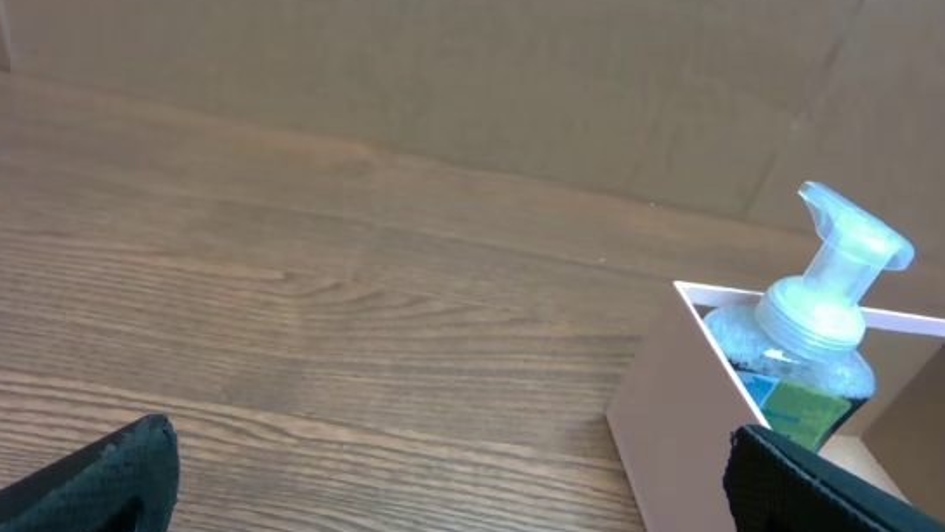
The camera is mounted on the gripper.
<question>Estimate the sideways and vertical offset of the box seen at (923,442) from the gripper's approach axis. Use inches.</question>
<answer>Right by 10.8 inches, then down by 7.0 inches</answer>
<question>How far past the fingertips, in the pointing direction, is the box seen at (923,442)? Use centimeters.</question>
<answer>Around 17.4 centimeters</answer>
